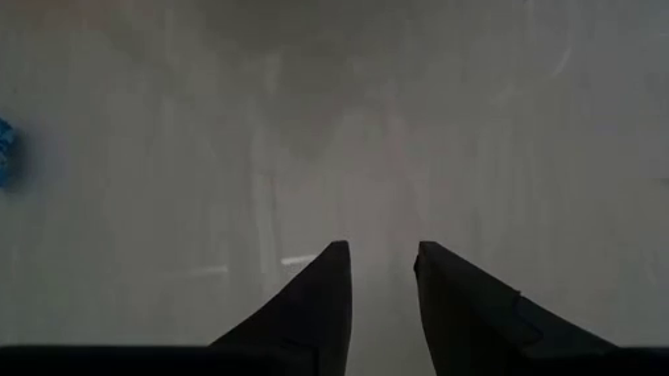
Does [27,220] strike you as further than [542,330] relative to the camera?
Yes

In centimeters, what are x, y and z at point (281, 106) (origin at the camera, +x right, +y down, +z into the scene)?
(-2.4, -3.8, 20.1)

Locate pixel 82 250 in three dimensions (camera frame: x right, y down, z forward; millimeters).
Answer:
(-114, 28, 197)

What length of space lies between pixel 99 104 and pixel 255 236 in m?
0.106

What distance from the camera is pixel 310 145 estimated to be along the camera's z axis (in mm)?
194

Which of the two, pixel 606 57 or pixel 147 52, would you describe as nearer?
pixel 606 57

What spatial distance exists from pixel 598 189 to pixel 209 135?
0.170 metres

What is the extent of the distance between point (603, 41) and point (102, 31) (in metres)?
0.244

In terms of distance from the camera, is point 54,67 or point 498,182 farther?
point 54,67

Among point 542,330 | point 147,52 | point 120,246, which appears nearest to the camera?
point 542,330

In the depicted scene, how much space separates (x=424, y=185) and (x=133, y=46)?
0.530 feet

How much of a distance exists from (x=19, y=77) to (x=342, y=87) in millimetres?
170

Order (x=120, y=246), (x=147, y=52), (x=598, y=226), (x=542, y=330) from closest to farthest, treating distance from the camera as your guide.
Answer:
(x=542, y=330) → (x=598, y=226) → (x=120, y=246) → (x=147, y=52)

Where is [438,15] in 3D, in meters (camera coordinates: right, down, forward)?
(0.049, -0.081, 0.201)

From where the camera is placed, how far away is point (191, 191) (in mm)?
196

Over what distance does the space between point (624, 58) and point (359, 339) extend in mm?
166

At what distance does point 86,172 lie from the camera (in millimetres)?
206

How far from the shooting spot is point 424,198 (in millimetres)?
181

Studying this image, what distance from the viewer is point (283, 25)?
8.31 inches

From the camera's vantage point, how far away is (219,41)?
0.214 metres

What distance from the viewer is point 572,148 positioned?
177mm

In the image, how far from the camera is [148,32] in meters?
0.221

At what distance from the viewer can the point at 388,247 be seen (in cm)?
17.8
